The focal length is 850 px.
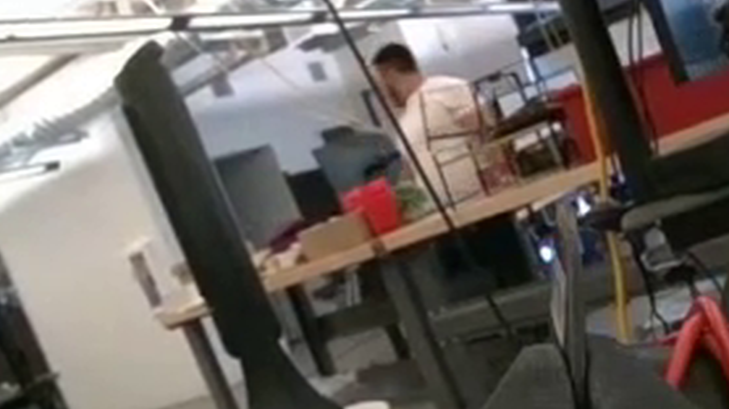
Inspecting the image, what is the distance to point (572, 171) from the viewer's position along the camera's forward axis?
2.189 m

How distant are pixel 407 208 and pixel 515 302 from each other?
49.1cm

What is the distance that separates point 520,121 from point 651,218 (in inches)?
57.59

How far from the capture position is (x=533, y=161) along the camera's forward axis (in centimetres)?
257.3

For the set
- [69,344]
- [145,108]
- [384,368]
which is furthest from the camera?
[69,344]

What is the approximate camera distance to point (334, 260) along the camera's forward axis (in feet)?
9.097

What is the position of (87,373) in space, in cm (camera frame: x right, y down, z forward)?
(-174.2, 109.2, 574.0)

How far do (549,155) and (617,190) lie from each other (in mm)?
1477

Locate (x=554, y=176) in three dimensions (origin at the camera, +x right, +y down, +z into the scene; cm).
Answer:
(51.8, -7.4, 225.8)

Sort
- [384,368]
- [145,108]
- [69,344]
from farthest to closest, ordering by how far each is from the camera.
1. [69,344]
2. [384,368]
3. [145,108]

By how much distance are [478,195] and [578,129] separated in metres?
0.533

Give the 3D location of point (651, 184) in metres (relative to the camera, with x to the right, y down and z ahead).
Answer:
(0.352, -0.024, 1.004)

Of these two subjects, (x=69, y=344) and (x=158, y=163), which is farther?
(x=69, y=344)

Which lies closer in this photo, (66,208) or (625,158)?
(625,158)

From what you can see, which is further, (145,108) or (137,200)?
(137,200)

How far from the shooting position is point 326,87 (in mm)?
5700

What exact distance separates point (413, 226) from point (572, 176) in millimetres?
586

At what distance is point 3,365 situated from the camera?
258.2 centimetres

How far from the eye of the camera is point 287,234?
3.093 metres

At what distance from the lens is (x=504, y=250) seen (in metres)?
2.937

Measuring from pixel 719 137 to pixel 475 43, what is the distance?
4805mm

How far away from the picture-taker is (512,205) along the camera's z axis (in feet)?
7.571

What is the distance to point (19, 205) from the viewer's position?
19.073 feet
